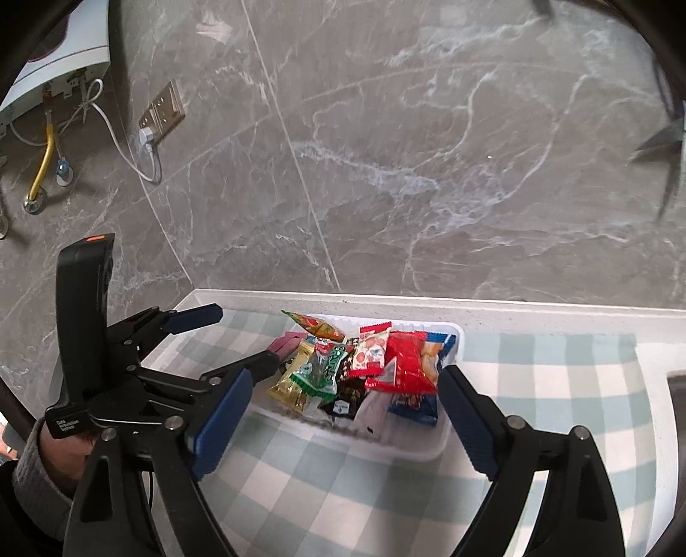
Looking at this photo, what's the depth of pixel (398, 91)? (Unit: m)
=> 0.213 meters.
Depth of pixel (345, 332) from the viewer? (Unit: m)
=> 0.438 meters.
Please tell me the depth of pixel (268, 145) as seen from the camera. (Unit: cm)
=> 31.5 centimeters.
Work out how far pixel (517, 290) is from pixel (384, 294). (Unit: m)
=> 0.202 meters.
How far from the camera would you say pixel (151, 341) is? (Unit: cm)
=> 16.6 centimeters.
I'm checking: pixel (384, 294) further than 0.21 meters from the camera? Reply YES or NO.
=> YES.
